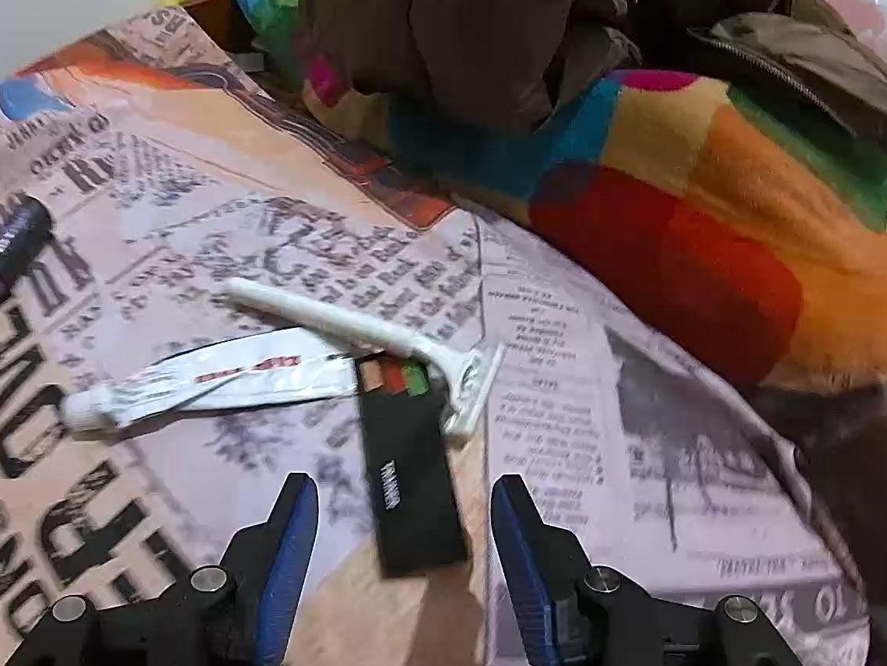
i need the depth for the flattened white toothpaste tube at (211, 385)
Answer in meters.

0.153 meters

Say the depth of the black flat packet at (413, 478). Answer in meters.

0.143 meters

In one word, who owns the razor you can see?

Unknown

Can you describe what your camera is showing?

A white razor, a squeezed white tube and a flat black packet lie together on a newspaper-print sheet, with a colourful blanket and dark brown clothing behind them and my two gripper fingers in front.

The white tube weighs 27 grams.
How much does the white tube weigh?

27 grams

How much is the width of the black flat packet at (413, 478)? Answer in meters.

0.025 meters

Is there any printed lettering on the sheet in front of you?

Yes, there is.

